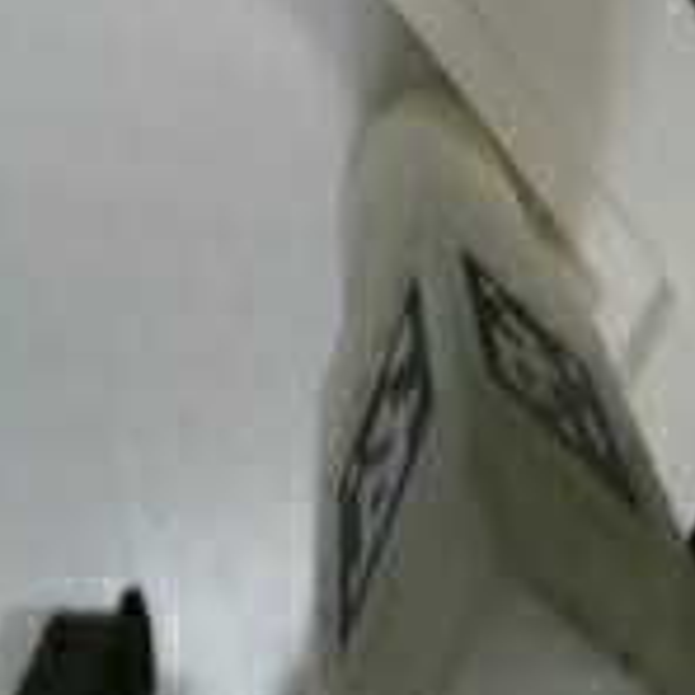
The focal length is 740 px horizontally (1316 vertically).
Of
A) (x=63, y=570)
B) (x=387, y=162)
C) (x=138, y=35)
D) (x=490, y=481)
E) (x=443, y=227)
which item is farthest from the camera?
(x=63, y=570)

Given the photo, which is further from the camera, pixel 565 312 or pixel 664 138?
pixel 664 138

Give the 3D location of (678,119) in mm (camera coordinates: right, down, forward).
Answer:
(52, -20, 112)

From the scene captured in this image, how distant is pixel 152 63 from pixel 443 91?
5.2 centimetres

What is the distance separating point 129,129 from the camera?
0.452ft

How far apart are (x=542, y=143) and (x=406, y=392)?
0.051 meters

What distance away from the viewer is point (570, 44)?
0.356ft

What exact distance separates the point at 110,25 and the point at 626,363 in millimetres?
96

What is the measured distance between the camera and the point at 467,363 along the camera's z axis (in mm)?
71

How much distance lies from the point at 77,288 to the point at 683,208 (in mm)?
109

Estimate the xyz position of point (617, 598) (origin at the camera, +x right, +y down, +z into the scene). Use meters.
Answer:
(0.023, 0.012, 0.062)

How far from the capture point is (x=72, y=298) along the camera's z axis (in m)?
0.146

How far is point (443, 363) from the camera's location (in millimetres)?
72

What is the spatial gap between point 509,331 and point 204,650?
10.4 cm

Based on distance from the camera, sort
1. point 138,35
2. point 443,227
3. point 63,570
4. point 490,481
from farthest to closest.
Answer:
point 63,570, point 138,35, point 443,227, point 490,481

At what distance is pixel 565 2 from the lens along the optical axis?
107 mm

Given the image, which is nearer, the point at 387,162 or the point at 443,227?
the point at 443,227

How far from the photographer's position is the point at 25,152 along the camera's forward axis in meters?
0.139

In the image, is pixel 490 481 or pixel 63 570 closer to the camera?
pixel 490 481

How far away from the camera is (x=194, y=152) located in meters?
0.139

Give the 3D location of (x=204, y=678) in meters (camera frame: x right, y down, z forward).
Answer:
(-0.031, 0.040, 0.167)

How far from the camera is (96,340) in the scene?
14.8 centimetres
